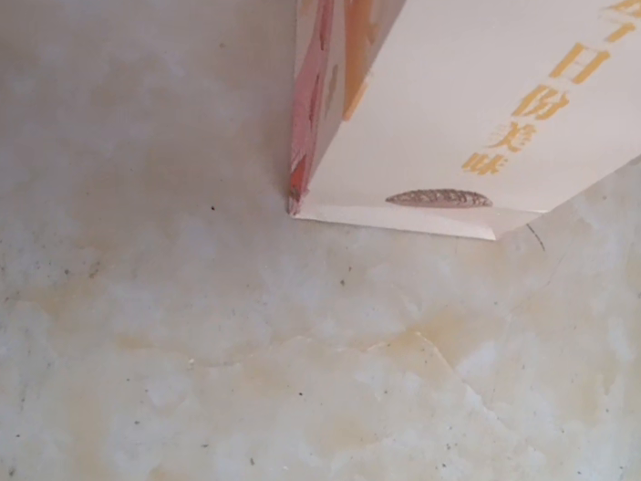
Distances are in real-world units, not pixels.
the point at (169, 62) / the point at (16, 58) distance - 0.06 m
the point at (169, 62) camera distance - 0.31 m
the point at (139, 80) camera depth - 0.30 m
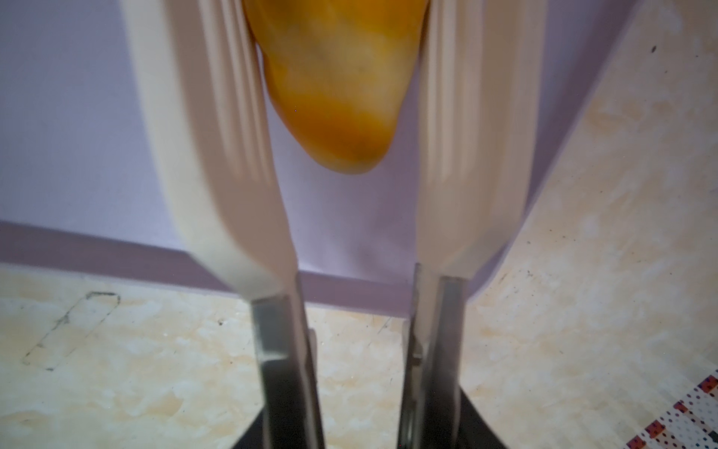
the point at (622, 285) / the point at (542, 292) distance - 0.07 m
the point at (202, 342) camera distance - 0.13 m
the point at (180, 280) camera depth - 0.10 m
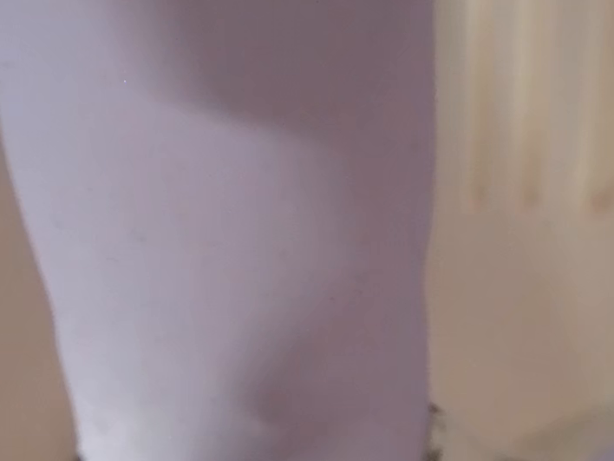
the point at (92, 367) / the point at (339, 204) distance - 0.05 m
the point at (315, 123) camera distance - 0.09 m
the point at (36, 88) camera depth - 0.08 m
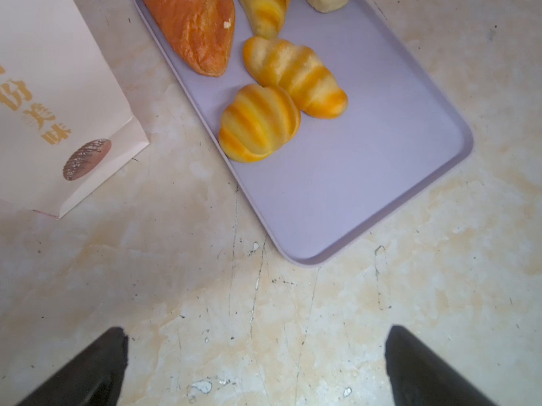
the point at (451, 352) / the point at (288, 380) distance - 0.16 m
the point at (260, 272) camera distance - 0.26 m
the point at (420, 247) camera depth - 0.29 m
